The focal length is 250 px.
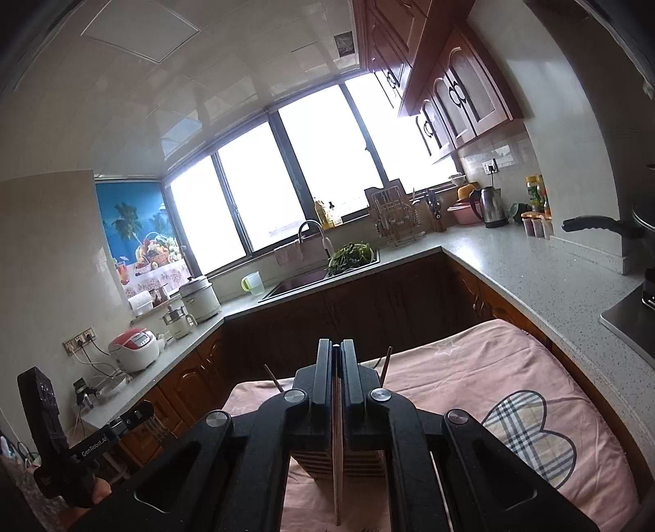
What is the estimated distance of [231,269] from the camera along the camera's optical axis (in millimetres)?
2117

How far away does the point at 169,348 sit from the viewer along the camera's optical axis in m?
1.29

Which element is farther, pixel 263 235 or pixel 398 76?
pixel 263 235

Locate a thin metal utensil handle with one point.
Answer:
[338,458]

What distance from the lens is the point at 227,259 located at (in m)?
2.30

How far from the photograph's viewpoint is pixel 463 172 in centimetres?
172.5

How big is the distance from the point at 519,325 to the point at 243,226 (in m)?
2.21

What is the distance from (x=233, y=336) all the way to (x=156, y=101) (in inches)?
66.58

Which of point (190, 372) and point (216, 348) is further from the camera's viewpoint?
point (216, 348)

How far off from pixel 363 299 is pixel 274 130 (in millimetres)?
1646

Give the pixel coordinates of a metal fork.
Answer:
[158,428]

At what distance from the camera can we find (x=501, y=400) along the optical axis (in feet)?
1.07

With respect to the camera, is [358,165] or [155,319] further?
[358,165]

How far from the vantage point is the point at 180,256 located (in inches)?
86.78

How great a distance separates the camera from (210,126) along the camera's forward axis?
5.611 feet

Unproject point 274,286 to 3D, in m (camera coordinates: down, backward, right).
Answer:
(0.043, -1.904, -0.452)

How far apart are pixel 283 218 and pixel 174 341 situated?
1.34 metres

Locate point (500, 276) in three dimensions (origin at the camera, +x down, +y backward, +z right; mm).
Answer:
(-14, -647, 511)

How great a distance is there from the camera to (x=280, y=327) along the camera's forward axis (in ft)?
5.02
